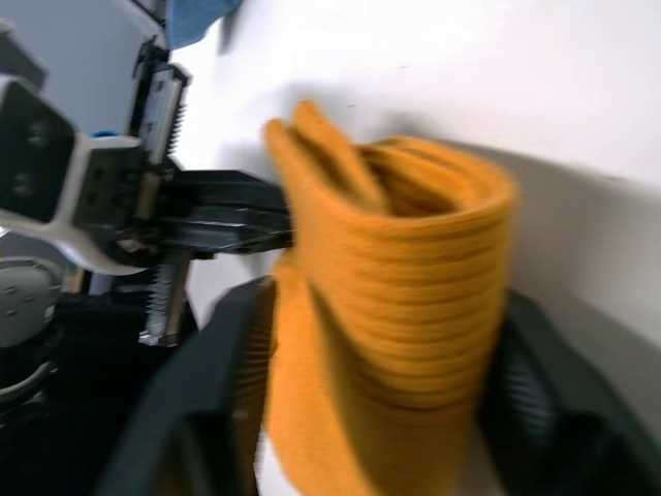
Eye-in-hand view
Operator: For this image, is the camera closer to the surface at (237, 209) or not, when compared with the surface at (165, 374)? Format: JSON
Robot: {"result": false}
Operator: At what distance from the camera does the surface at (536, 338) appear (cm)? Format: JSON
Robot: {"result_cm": 6.9}
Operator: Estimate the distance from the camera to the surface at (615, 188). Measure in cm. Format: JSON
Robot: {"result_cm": 7.3}
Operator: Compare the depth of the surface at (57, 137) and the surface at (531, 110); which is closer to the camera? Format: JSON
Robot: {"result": "surface at (531, 110)"}
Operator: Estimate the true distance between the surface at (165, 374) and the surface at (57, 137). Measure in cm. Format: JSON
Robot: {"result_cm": 12.1}
